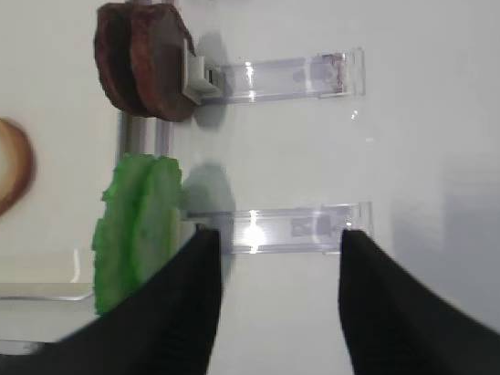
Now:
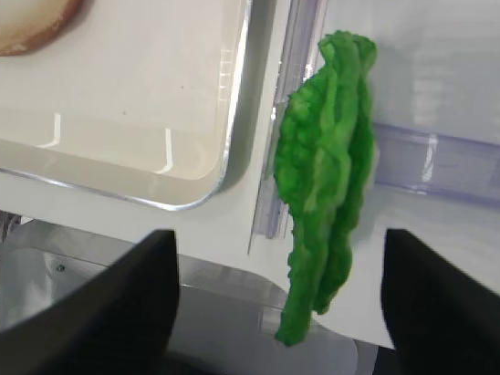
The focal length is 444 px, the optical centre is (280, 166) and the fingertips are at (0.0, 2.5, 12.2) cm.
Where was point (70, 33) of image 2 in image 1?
[20, 201]
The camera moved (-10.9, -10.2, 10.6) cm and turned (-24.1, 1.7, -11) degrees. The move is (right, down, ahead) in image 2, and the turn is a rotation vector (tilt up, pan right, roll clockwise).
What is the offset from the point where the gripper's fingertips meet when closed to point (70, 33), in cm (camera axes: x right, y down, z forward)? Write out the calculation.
In image 1: (20, 201)
Lens distortion: small
Corrected for the turn = (20, 201) rotated by (24.1, -1.7, 11) degrees = (-4, -51)
Parallax in y = -51 - 33 = -84 px
Pixels from centre = -51 - 166 = -217 px
Depth = (focal length * move down - pixels from centre * move ahead) / parallax = (444 * (-10.2) - (-217) * 10.6) / (-84) = (-4528.8 - (-2300.2)) / (-84) = -2228.6 / (-84) = 26.5 cm
Right of the camera = (x - centre x) * depth / focal length = (70 - 280) * 26.5 / 444 = -12.5 cm
Down from the camera = (y - centre y) * depth / focal length = (33 - 166) * 26.5 / 444 = -7.9 cm
From the fingertips = (right, down, depth) - fingertips = (-12.5, -7.9, 26.5) - (0.0, 2.5, 12.2) = (-12.5, -10.4, 14.3) cm
If I closed now, would that point be between the fingertips? no
